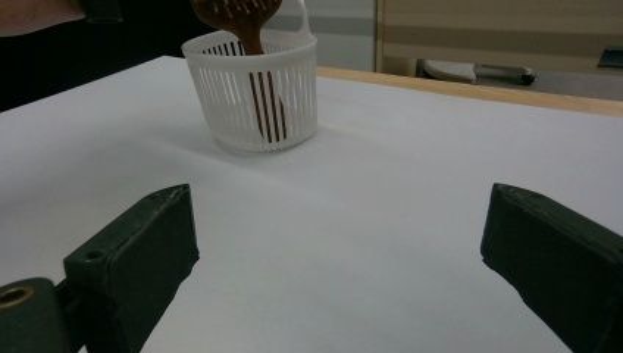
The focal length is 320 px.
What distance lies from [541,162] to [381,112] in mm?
167

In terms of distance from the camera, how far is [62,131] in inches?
15.99

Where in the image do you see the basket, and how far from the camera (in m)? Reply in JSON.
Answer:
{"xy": [257, 103], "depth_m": 0.283}

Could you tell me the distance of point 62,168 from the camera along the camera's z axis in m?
0.332

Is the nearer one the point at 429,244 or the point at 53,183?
the point at 429,244

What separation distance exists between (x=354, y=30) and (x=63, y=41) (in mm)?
1123

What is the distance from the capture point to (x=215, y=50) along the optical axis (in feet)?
1.157

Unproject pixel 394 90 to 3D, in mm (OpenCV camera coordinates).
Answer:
(112, -116, 424)

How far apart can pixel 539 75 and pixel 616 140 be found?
1902mm

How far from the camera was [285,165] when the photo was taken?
0.991ft

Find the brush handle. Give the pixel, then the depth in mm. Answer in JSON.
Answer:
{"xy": [250, 30], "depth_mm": 290}

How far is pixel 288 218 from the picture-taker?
0.800ft

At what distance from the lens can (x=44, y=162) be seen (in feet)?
1.130

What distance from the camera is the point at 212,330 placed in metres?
0.176

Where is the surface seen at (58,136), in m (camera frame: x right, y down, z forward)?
(-0.316, -0.052, 0.396)

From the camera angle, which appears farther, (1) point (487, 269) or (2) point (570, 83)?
(2) point (570, 83)

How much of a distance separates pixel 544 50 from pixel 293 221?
133.2cm

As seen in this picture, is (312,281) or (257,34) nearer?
(312,281)

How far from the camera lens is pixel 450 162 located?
0.935ft
